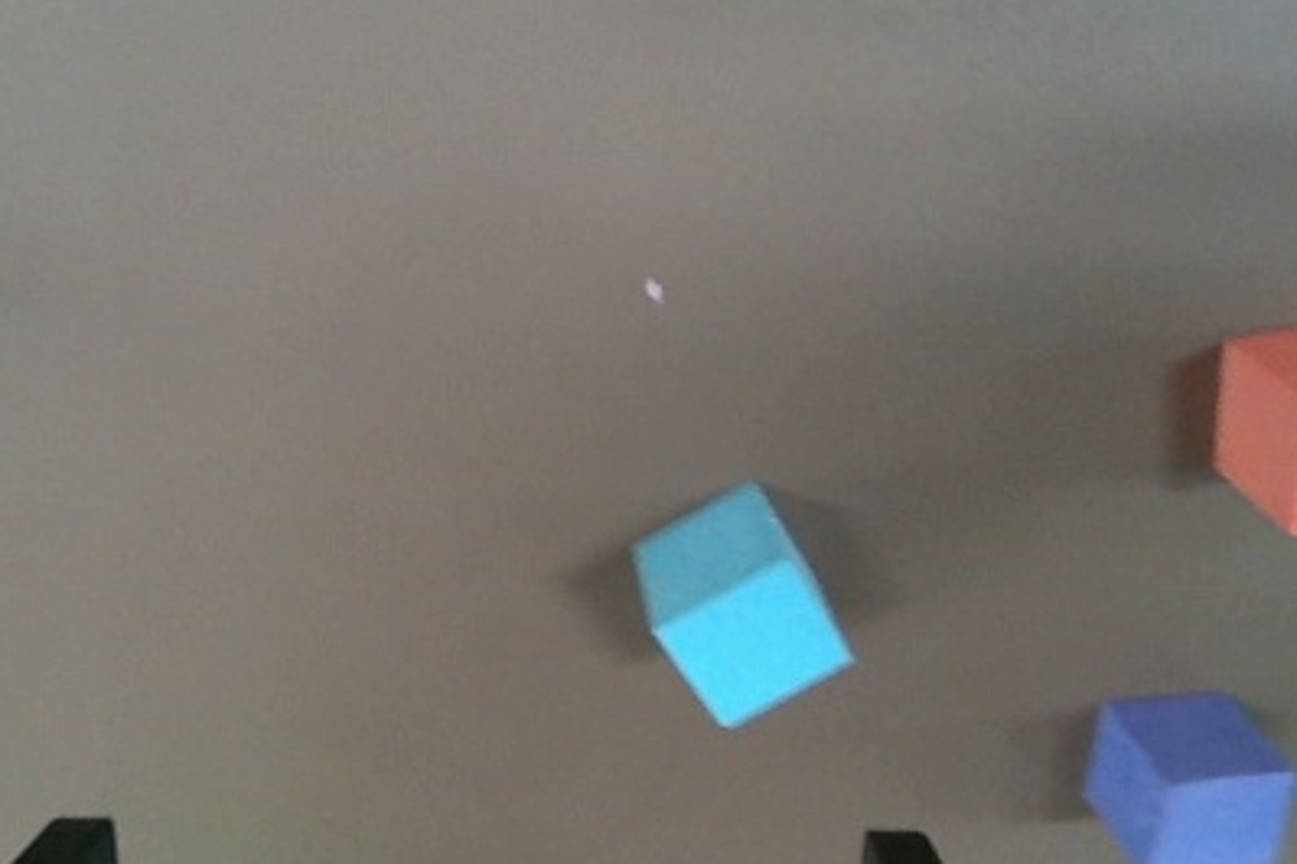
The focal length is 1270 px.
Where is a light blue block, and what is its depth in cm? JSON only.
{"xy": [738, 611], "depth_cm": 48.5}
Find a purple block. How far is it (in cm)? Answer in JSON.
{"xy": [1194, 790], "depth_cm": 55.3}
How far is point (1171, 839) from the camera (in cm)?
56.6
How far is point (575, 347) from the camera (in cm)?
49.8
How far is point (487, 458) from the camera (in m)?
0.515
